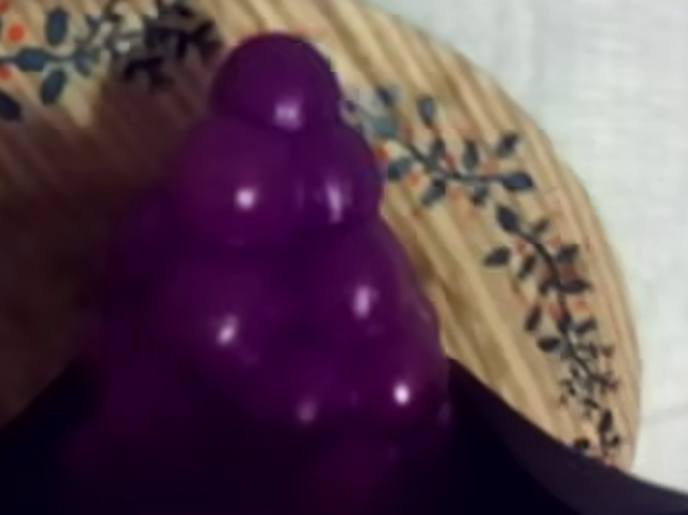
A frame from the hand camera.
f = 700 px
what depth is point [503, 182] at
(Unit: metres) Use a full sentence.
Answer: Point [503, 182] appears at a camera distance of 0.172 metres.
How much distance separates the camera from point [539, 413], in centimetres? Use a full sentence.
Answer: The z-distance from the camera to point [539, 413] is 20.3 centimetres.
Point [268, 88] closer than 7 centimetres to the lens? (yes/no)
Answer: No.
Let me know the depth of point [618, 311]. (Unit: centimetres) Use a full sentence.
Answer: Point [618, 311] lies at roughly 19.8 centimetres from the camera.
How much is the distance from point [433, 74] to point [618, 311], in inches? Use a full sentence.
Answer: In the real scene, point [433, 74] and point [618, 311] are separated by 3.7 inches, point to point.
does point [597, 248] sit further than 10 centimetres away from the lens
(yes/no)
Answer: Yes.
